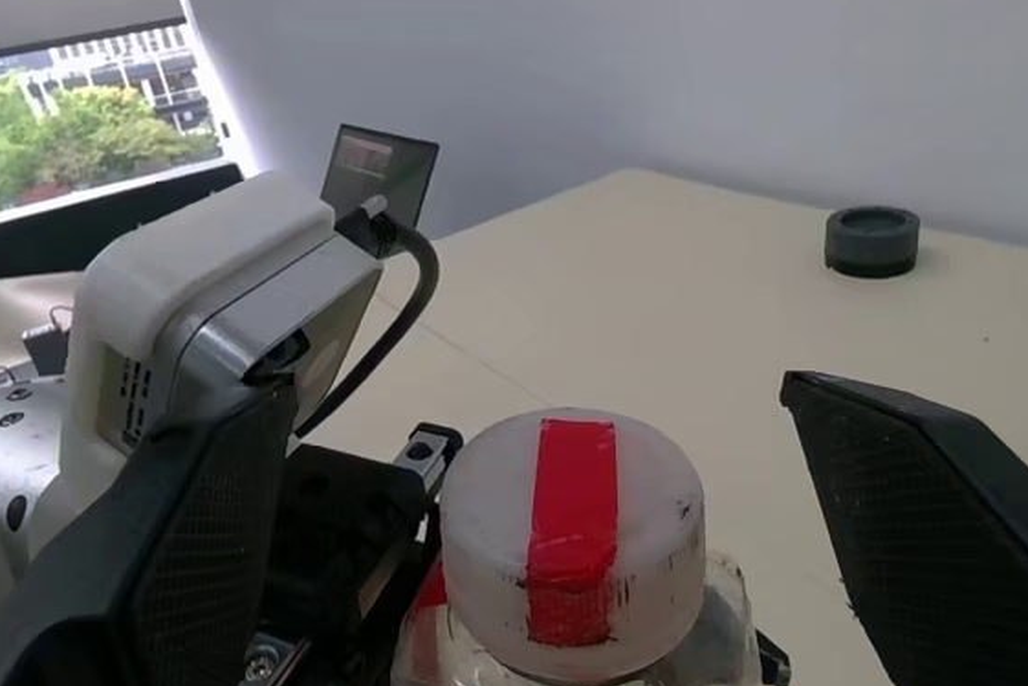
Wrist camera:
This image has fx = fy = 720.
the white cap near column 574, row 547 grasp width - 3.6 cm.
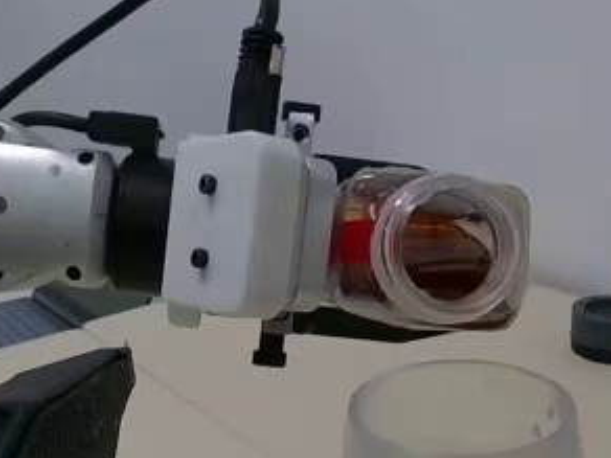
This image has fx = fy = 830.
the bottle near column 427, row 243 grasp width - 5.5 cm.
